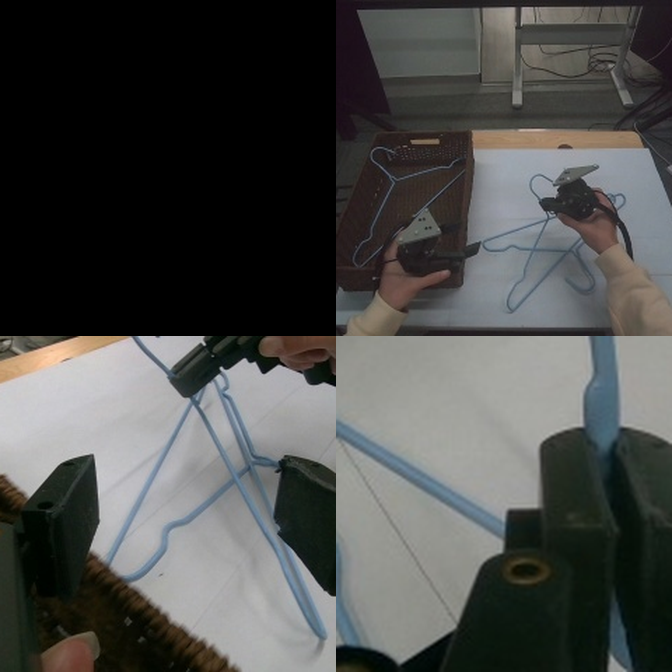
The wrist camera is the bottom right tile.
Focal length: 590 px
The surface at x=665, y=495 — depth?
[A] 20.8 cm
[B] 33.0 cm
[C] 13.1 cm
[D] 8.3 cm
[D] 8.3 cm
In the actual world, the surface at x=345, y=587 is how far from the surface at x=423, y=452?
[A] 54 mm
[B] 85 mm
[A] 54 mm
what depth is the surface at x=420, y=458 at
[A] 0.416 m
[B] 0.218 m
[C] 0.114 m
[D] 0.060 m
[B] 0.218 m
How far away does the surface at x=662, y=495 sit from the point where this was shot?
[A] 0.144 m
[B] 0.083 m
[B] 0.083 m
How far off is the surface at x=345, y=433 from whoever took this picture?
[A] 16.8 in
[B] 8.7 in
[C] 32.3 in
[B] 8.7 in
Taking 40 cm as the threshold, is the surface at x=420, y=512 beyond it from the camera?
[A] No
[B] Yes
[A] No
